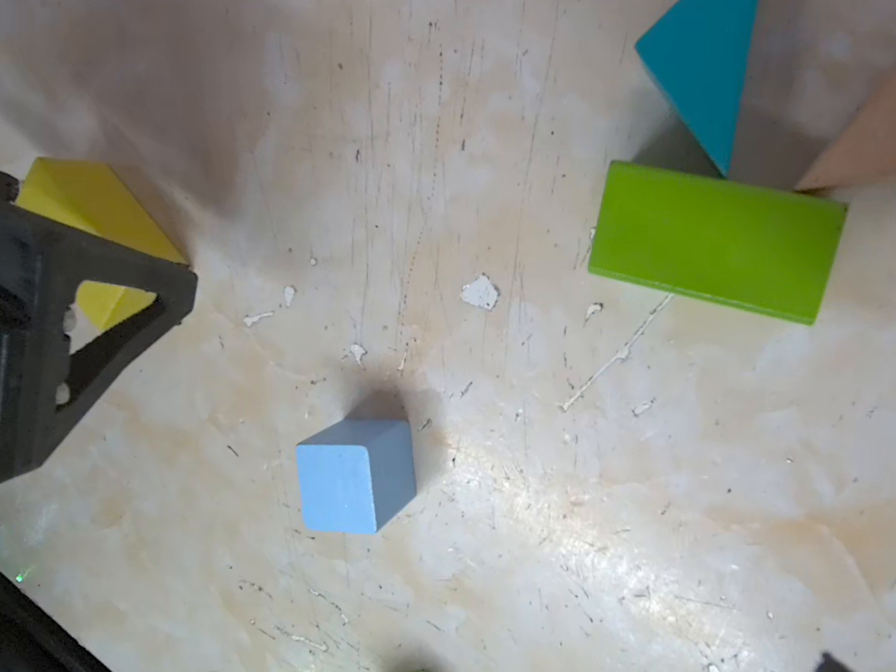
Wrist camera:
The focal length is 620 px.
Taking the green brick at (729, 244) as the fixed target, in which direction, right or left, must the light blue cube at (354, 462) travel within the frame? right
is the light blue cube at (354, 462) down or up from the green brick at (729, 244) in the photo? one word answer down
